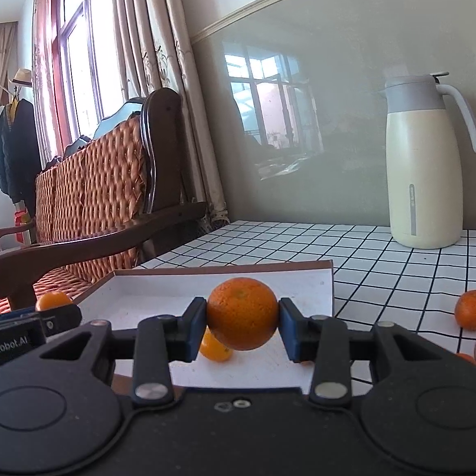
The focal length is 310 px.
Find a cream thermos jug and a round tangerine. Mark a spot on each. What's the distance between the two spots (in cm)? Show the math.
Cream thermos jug: pixel (423, 162), depth ≈ 38.6 cm
Round tangerine: pixel (241, 308), depth ≈ 12.2 cm
Offset in the image plane ≈ 29.9 cm
Depth offset = 38.6 − 12.2 = 26.4 cm
Distance = √(offset in the image plane² + depth offset²) = √(29.9² + 26.4²) = 39.9 cm
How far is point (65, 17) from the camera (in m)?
1.512
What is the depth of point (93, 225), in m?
0.979
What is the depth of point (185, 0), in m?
0.751
